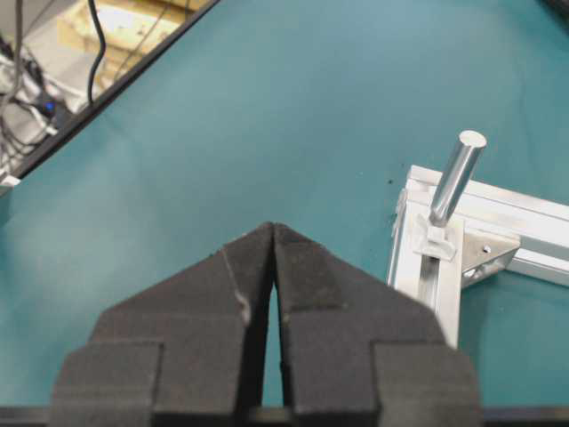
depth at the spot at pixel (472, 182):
12.4 inches.
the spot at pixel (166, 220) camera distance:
12.1 inches.
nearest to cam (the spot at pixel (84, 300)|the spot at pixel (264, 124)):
The spot at pixel (84, 300).
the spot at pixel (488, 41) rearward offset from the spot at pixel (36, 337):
8.9 inches.
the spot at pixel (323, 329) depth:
3.2 inches.
